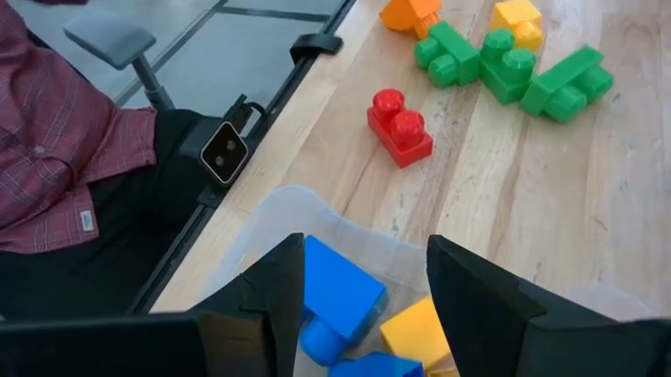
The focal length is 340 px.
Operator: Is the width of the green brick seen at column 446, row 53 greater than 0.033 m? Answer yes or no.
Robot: yes
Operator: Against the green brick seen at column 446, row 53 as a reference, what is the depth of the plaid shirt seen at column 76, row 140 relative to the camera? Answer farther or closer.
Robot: farther
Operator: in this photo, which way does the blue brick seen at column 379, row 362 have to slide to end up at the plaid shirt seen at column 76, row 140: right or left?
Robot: left
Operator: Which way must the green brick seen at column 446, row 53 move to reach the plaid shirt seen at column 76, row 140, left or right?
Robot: left
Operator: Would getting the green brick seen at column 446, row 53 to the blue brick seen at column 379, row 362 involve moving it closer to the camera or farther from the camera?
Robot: closer
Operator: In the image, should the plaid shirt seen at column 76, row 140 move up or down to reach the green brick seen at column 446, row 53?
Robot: up
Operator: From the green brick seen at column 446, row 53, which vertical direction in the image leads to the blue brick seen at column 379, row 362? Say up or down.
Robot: down
